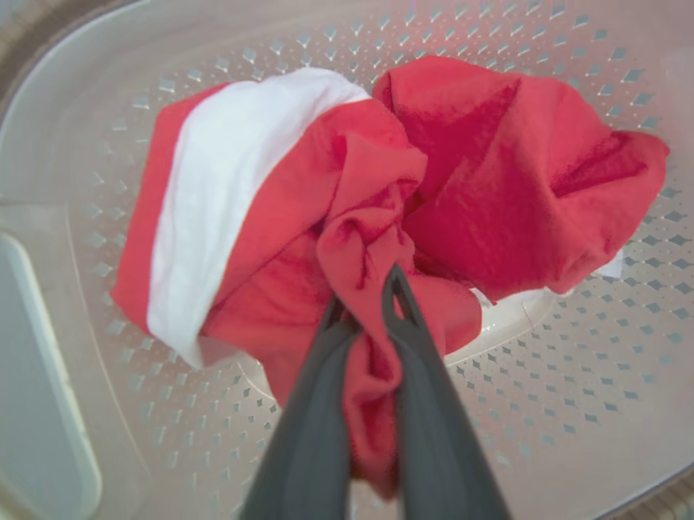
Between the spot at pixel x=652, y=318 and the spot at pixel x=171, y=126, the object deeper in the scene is the spot at pixel x=652, y=318.
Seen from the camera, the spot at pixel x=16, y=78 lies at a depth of 11 cm.
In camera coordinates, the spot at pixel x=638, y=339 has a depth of 18 cm.
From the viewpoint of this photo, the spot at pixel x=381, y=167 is 11 cm away.
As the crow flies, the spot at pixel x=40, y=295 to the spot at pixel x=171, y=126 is 7 cm.
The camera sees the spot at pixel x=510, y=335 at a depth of 26 cm.
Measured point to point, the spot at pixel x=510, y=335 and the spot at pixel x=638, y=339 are 9 cm apart.
